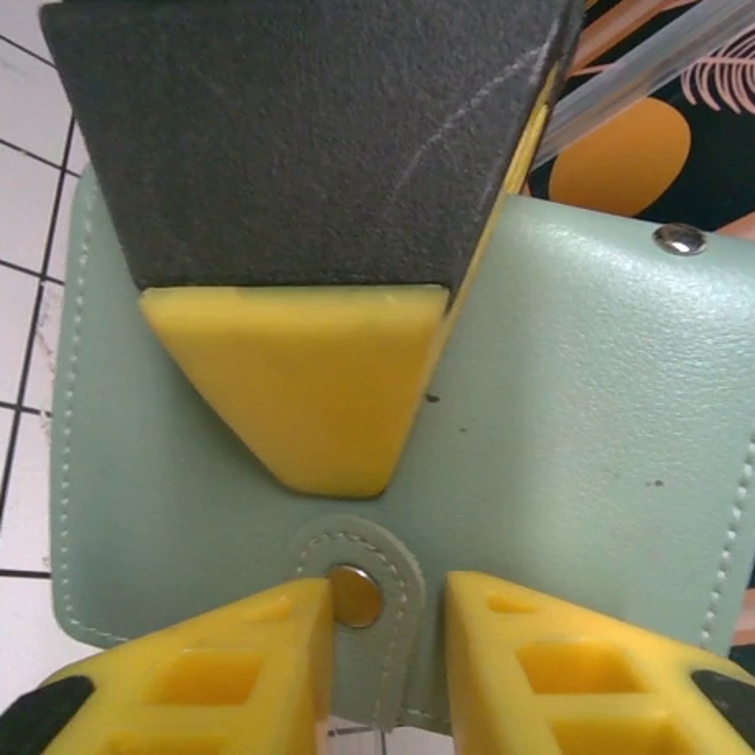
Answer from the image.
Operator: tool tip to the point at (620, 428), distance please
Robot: about 0.041 m
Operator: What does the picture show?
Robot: Yellow and black gripper fingers are positioned over a pale green, leather-like wallet with a snap tab.
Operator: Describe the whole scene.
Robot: A pale green, stitched wallet-like item with metal snaps lies beneath yellow and black gripper parts. On the left is a white surface with a grid of black lines. At the upper right are a clear strip and a dark patterned surface with orange and pink shapes.
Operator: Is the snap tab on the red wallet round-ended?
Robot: Yes, but the wallet is pale green.
